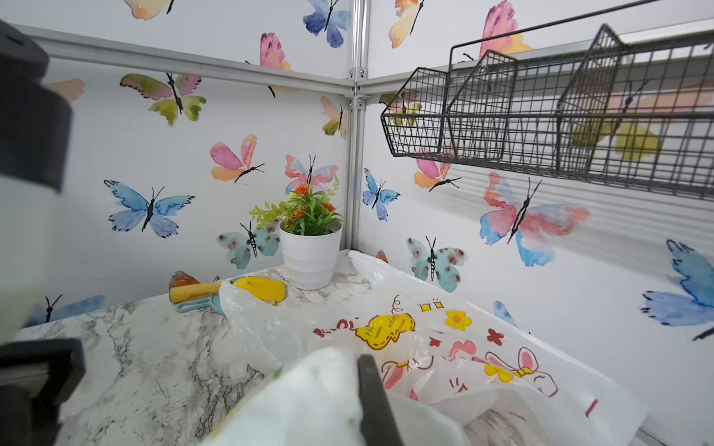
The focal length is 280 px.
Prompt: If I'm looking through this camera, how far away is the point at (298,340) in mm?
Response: 339 mm.

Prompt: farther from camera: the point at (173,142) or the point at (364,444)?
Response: The point at (173,142).

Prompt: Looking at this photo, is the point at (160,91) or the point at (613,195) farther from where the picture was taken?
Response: The point at (160,91).

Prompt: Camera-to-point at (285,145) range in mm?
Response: 644 mm.

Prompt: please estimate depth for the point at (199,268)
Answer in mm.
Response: 599 mm.

